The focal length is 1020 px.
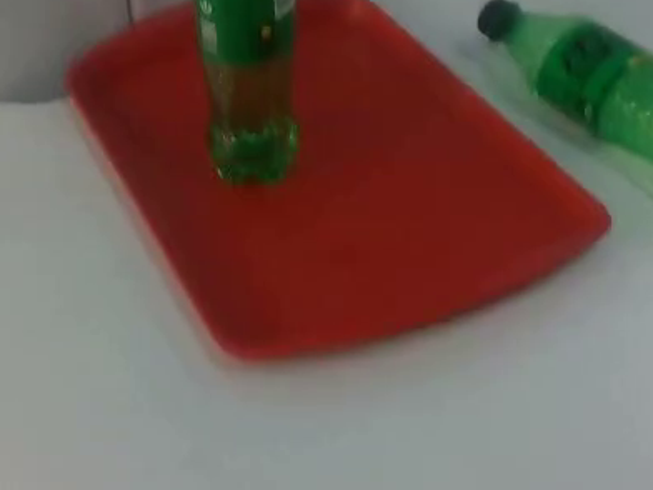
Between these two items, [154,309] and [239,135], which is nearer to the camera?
[154,309]

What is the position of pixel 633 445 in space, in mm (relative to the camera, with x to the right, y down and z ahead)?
(153, 101, 518)

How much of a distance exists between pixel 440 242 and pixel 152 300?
0.179 meters

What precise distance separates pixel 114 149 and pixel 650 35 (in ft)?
1.397

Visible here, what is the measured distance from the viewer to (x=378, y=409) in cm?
53.4

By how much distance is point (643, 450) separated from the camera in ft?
1.692

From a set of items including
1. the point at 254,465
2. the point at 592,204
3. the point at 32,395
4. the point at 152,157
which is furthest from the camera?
the point at 152,157

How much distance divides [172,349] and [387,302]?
12.6 cm

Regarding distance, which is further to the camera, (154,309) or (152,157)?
(152,157)

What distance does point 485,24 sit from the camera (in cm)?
77.3

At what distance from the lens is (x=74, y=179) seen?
0.685 metres

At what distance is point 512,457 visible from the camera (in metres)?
0.511

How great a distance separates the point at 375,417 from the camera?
0.530m

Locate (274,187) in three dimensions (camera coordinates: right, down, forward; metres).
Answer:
(-0.034, -0.038, 0.673)

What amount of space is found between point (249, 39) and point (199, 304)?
156 millimetres

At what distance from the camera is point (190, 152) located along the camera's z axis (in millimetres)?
702

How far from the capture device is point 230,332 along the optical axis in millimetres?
565

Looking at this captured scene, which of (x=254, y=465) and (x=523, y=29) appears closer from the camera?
(x=254, y=465)

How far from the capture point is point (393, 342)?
57.1cm

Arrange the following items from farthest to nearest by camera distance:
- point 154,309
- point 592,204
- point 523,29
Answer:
point 523,29, point 592,204, point 154,309

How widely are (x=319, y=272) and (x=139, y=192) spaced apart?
13.6cm

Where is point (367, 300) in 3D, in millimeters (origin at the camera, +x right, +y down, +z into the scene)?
(24, 32, 591)

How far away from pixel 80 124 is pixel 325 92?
0.179 metres
